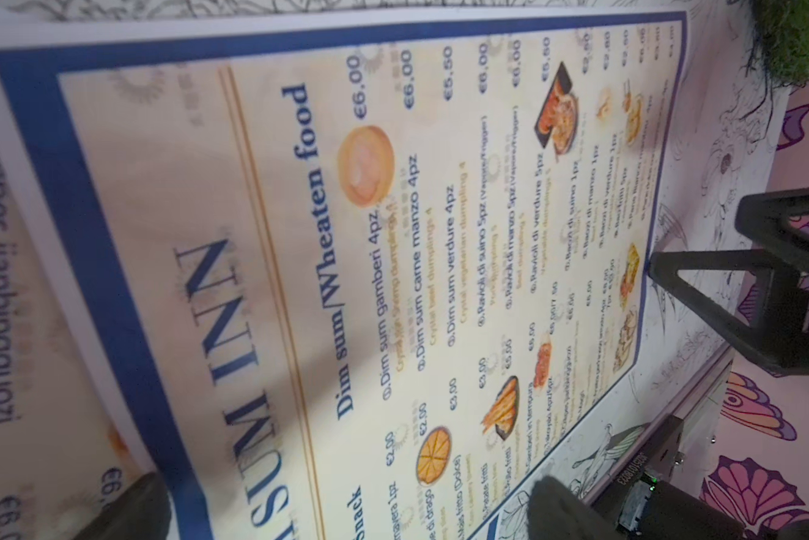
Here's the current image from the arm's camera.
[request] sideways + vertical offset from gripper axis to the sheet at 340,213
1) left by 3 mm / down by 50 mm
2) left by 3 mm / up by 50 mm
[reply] 2
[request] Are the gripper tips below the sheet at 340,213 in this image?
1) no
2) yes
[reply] 2
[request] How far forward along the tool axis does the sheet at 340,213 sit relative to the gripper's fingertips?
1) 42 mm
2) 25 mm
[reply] 1
